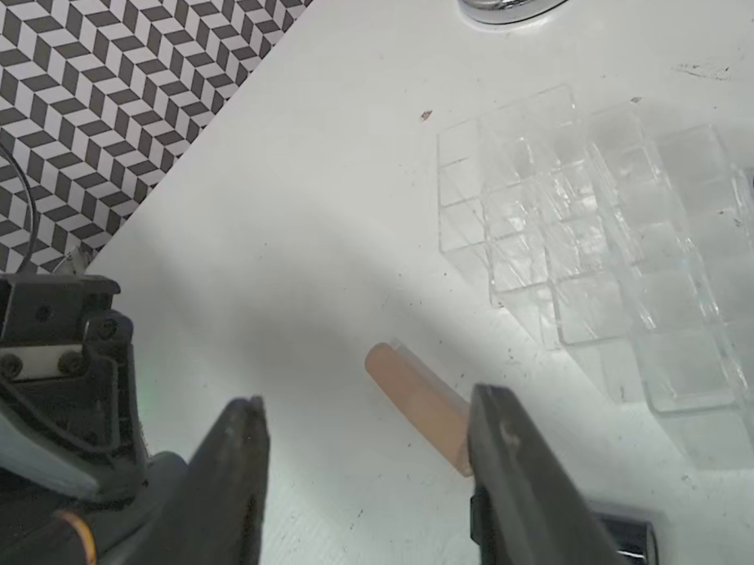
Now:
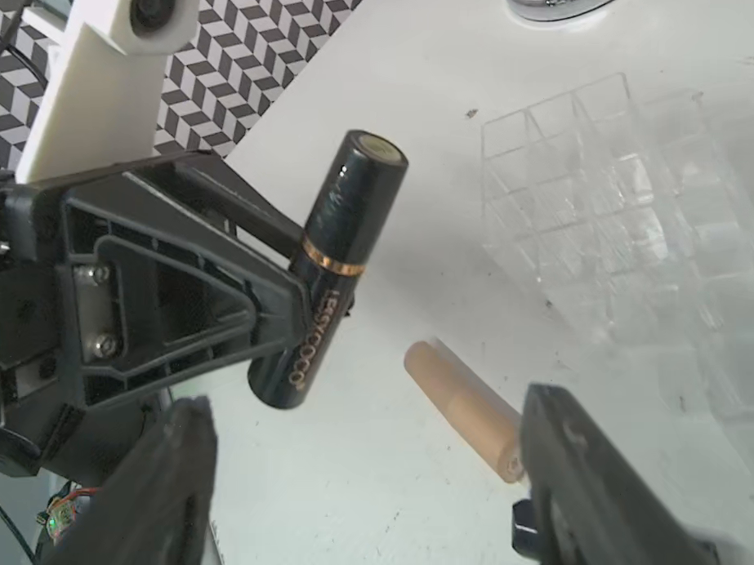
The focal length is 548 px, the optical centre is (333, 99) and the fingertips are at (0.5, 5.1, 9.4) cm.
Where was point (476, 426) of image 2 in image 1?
[435, 423]
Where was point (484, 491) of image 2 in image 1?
[443, 486]
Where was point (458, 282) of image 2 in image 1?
[416, 284]
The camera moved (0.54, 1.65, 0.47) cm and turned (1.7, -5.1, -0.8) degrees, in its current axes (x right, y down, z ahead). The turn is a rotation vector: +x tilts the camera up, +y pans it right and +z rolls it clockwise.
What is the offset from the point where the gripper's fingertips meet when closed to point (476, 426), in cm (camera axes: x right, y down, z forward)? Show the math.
Match in image 1: (435, 423)
Lens distortion: small
Corrected for the turn = (435, 423) rotated by (-1.7, 5.1, 0.8) degrees = (484, 454)
Shift in y = 454 - 426 = 28 px
Pixels from centre = 454 - 99 = 355 px
Depth = (focal length * move down - pixels from centre * move ahead) / shift = (548 * 1.65 - 355 * 0.47) / 28 = (904.2 - 166.85) / 28 = 737.35 / 28 = 26.3 cm
Right of the camera ~ 6.8 cm
Down from the camera ~ 14.6 cm
Offset = (right, down, depth) - fingertips = (6.8, 14.6, 26.3) - (0.5, 5.1, 9.4) = (6.3, 9.5, 16.9) cm
Would closing now pinch that exact spot? no
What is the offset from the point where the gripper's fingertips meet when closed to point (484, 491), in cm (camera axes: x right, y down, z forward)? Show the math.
Match in image 1: (443, 486)
Lens distortion: small, but non-square pixels can throw off triangulation
Estimated depth ~ 25.8 cm
Right of the camera ~ 7.0 cm
Down from the camera ~ 17.2 cm
Offset = (right, down, depth) - fingertips = (7.0, 17.2, 25.8) - (0.5, 5.1, 9.4) = (6.5, 12.1, 16.4) cm
Would closing now pinch that exact spot? no
